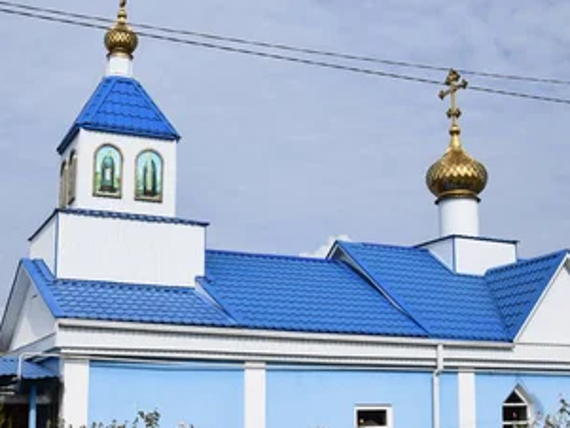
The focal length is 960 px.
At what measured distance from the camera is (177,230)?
1561 centimetres

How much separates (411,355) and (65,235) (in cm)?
593

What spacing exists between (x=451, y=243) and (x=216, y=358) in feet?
25.0

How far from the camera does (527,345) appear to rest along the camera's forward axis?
1705 centimetres

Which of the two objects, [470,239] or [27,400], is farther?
[470,239]

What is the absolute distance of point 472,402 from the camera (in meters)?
16.3

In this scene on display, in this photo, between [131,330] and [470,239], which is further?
[470,239]

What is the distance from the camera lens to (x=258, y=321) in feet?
47.9

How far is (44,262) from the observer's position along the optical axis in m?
15.3

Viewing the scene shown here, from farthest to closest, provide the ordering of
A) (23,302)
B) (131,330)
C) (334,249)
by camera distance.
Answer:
(334,249) → (23,302) → (131,330)

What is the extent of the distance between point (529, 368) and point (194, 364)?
21.5 ft

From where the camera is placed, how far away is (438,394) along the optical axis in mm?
15891

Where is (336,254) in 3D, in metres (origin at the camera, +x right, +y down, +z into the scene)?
(1.02, 0.82, 19.18)

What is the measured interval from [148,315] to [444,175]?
9431mm

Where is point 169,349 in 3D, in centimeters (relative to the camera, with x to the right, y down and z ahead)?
(-166, 194, 1359)

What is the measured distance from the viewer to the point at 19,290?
15897 millimetres

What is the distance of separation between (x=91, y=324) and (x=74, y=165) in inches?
153

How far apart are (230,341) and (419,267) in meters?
6.20

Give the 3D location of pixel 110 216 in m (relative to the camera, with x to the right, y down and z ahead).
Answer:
(-2.75, 0.05, 15.08)

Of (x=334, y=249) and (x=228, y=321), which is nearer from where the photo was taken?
(x=228, y=321)

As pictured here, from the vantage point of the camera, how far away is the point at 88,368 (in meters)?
13.0

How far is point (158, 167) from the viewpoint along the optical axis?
1623 cm

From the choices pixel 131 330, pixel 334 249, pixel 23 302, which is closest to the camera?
pixel 131 330
